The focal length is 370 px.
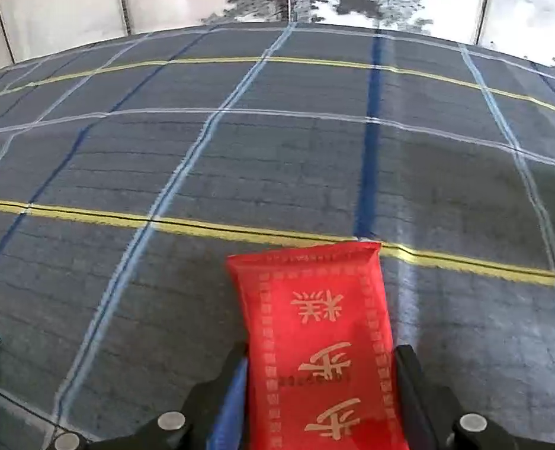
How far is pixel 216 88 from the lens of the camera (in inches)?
11.10

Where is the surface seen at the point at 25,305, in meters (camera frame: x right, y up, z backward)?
(-0.128, -0.036, -0.148)

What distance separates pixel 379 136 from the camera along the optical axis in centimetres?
22.0

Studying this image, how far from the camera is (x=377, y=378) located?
0.334 feet

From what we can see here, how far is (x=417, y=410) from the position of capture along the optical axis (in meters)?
0.077

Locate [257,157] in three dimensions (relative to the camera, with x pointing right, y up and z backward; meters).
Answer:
(-0.012, 0.039, -0.210)

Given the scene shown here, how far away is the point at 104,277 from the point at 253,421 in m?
0.101

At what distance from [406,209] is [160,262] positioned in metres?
0.121

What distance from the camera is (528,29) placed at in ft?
2.270

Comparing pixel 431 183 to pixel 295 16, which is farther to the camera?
pixel 295 16

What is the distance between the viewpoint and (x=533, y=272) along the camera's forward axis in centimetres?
14.0

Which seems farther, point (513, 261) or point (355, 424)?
point (513, 261)

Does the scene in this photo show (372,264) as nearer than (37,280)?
Yes

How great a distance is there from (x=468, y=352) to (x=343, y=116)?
0.574 ft

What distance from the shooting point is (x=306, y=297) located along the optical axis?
0.406 ft

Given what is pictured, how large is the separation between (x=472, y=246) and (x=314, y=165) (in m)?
0.095

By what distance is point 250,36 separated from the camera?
383 mm
